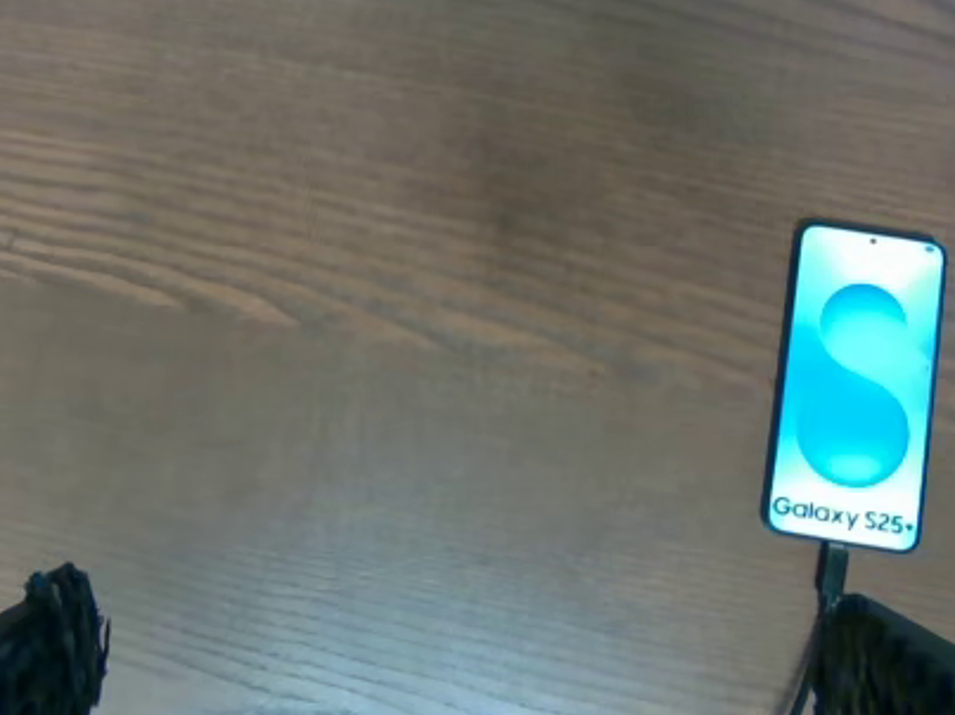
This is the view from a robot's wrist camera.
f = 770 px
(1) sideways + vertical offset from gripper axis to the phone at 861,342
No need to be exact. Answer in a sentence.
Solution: The in-plane displacement from the gripper axis to the phone at 861,342 amounts to 8 inches right and 3 inches down.
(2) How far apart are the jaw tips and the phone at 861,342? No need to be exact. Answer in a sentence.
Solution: The gap between the jaw tips and the phone at 861,342 is about 14 inches.
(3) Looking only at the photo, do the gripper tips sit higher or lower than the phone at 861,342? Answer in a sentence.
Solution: In the photo, the gripper tips appear lower than the phone at 861,342.
